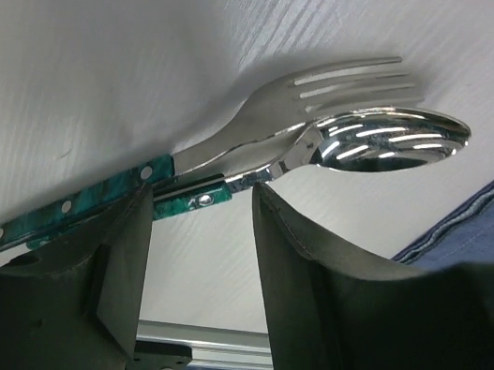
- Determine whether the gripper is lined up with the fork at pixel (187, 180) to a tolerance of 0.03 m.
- Yep
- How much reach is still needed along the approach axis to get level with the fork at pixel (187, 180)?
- 1.5 cm
